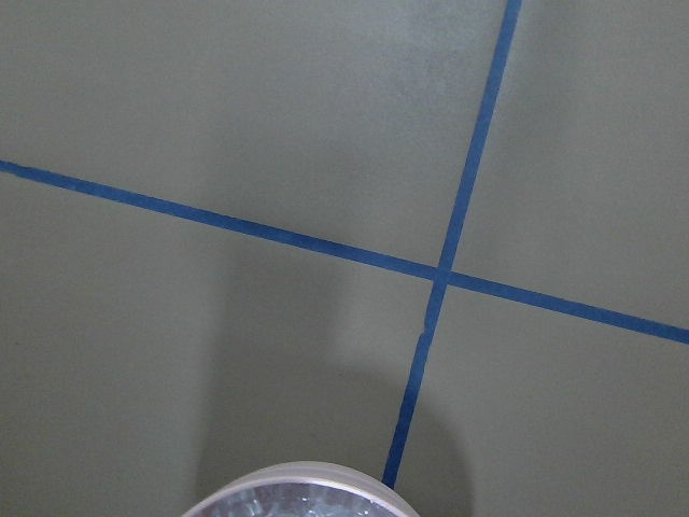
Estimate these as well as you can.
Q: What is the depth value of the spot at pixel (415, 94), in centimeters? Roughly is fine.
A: 37
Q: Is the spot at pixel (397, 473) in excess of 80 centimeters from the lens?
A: No
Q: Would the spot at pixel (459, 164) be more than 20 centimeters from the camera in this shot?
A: Yes
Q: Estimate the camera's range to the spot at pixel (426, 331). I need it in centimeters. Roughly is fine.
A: 37
